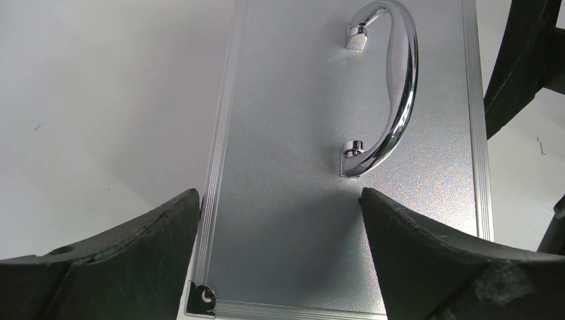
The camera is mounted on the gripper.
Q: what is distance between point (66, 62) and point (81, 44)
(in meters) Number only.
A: 0.029
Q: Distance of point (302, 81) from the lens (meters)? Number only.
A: 0.168
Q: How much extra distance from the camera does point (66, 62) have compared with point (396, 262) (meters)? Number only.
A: 0.237
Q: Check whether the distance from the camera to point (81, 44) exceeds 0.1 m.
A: Yes
